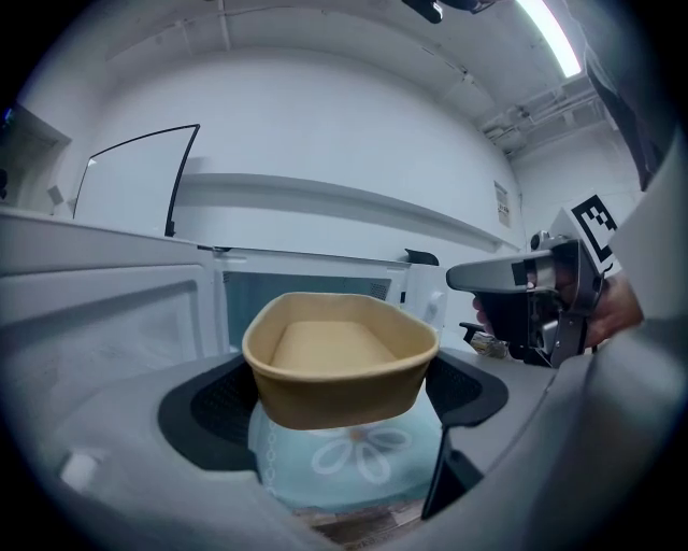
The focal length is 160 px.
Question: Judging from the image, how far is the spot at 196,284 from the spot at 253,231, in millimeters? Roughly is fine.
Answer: 912 millimeters

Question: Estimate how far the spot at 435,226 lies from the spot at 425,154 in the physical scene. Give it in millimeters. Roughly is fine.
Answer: 626 millimeters

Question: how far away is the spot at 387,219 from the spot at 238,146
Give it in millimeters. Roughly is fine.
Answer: 1108 millimeters

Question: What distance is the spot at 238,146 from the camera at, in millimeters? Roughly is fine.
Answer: 717 millimeters

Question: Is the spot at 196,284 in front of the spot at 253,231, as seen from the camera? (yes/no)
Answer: yes

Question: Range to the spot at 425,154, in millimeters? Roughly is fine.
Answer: 1082 millimeters

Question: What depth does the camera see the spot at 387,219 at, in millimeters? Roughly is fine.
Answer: 1159 millimeters

